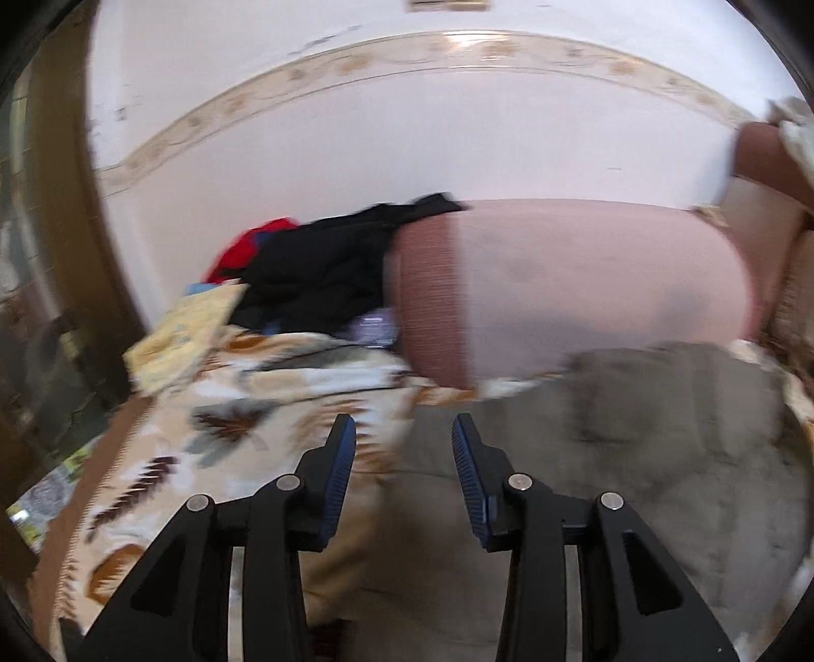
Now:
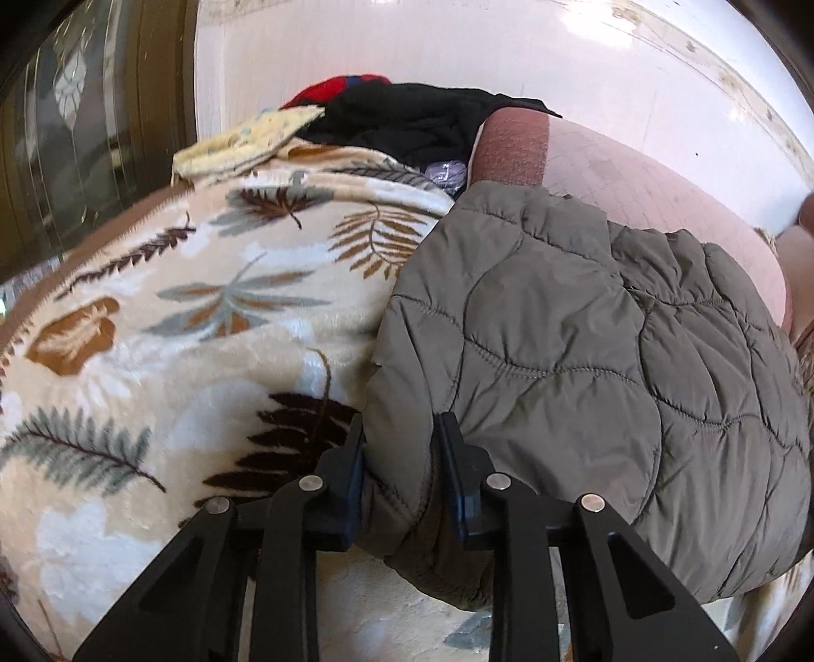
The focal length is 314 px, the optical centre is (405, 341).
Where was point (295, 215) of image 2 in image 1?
[256, 432]
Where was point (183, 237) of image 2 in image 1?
[170, 470]
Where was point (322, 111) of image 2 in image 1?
[244, 290]
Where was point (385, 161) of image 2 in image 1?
[314, 340]
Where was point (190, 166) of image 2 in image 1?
[145, 377]
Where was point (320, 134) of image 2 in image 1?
[248, 309]
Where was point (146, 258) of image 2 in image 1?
[149, 495]
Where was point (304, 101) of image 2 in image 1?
[225, 271]
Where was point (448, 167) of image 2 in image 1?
[369, 320]
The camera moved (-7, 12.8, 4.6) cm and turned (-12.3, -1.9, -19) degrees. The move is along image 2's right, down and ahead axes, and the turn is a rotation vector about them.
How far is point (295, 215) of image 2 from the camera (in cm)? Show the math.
Match in image 1: (256, 432)
Lens distortion: too large to triangulate
Depth by eye ≈ 35.0 cm
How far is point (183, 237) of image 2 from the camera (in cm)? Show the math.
Match in image 1: (170, 470)
Lens distortion: too large to triangulate
Depth by eye ≈ 31.4 cm
